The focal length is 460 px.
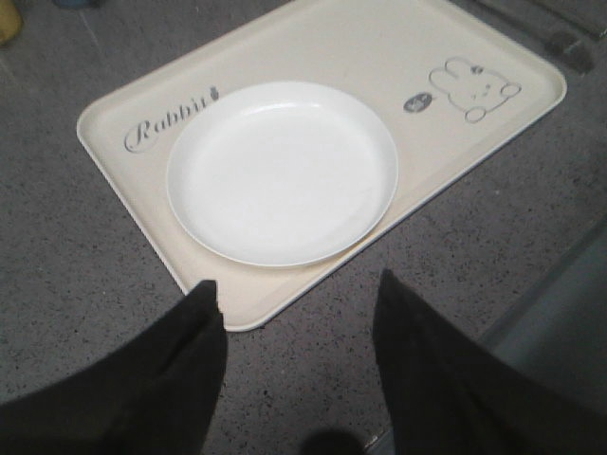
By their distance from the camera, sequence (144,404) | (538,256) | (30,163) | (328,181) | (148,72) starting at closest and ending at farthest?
(144,404) < (538,256) < (328,181) < (30,163) < (148,72)

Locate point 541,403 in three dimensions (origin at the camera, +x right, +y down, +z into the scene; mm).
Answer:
(35, 29, 69)

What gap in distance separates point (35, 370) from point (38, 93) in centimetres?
27.9

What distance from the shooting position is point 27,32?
1.689 feet

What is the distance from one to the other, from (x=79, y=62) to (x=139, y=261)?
25.6cm

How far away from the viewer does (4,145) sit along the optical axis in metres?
0.42

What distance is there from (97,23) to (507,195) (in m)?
0.46

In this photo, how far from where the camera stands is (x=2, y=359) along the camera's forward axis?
312 mm

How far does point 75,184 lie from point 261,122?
16.5 cm

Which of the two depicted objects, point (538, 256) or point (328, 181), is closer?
point (538, 256)

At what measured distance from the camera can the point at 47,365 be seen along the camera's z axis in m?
0.31

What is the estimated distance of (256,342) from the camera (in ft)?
1.01

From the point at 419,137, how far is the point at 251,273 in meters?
0.18

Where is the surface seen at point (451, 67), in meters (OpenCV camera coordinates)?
(0.140, -0.132, 0.444)

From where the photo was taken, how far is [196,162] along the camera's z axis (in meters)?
0.39

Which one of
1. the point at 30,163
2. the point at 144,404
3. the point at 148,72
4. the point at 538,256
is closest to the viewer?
the point at 144,404

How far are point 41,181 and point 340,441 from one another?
0.32 metres

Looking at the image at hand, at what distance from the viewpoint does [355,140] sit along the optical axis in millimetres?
393

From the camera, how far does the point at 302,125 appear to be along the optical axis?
409 millimetres

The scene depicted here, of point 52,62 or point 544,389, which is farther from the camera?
point 52,62

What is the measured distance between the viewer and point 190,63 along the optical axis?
46.3 centimetres

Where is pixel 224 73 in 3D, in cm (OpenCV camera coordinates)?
(-7.9, -13.1, 45.8)
